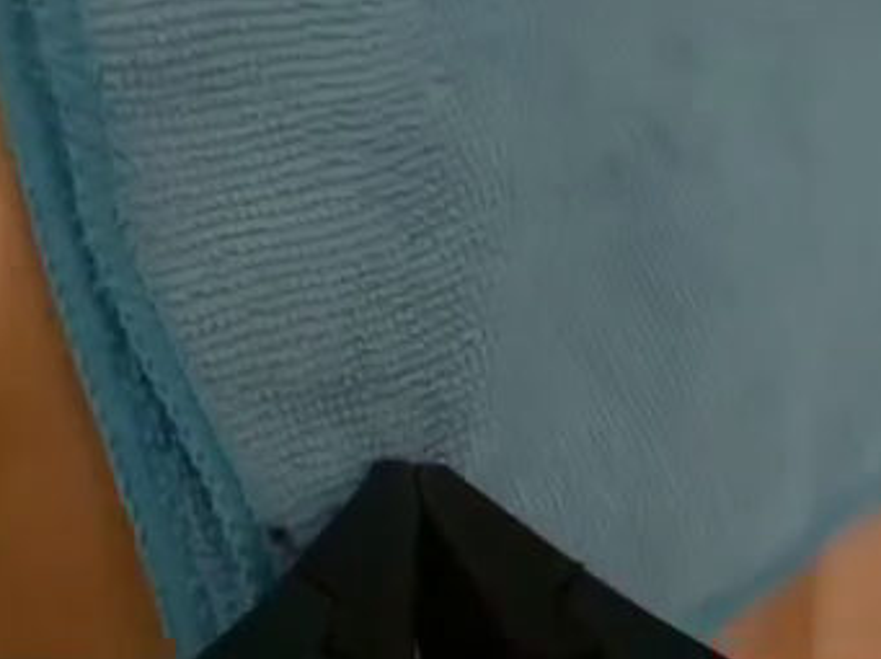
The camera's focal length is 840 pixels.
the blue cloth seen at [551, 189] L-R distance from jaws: 1.7cm right
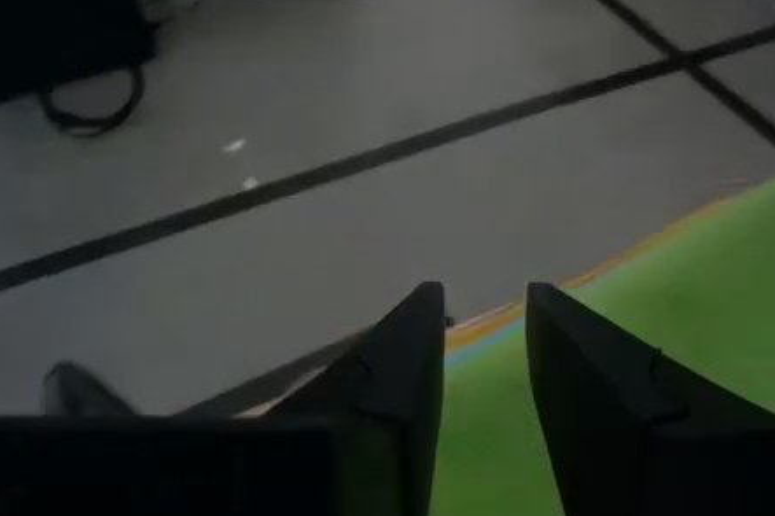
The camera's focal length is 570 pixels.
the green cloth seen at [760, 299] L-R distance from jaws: 11.2cm right
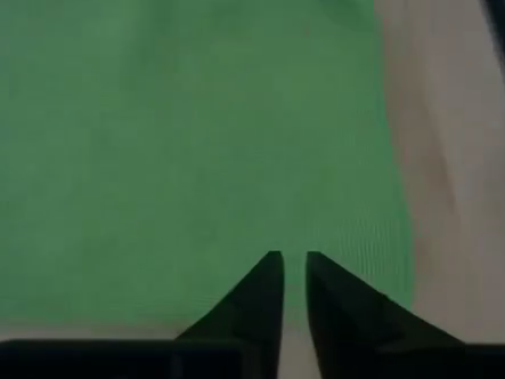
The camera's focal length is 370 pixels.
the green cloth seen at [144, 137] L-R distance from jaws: 7.6cm left
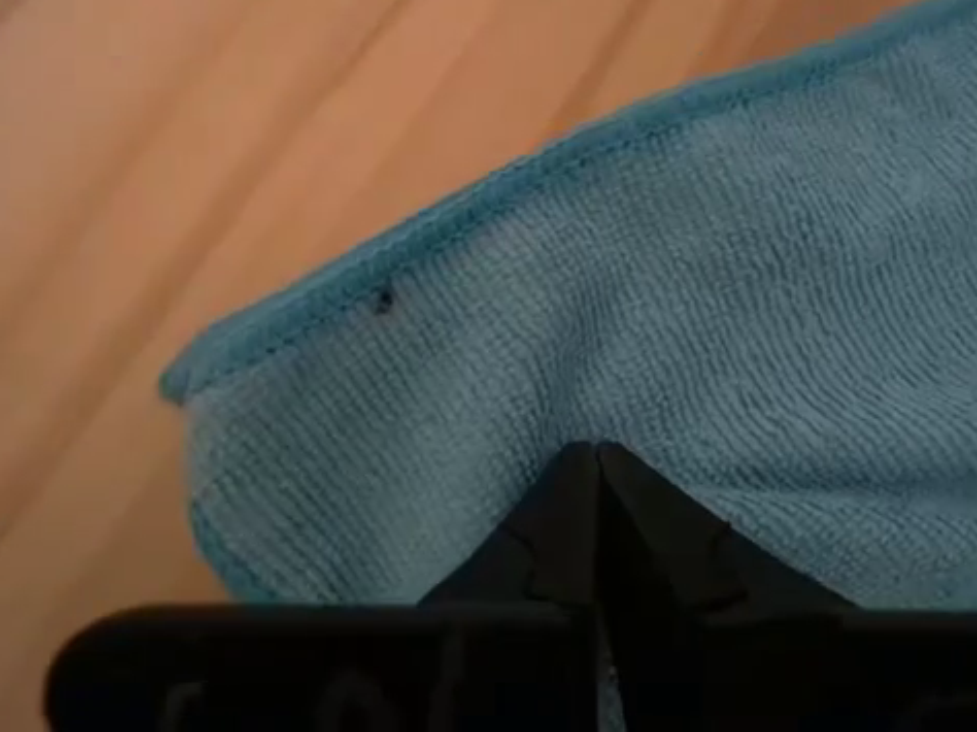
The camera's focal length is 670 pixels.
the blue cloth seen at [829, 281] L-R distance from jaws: 4.0cm right
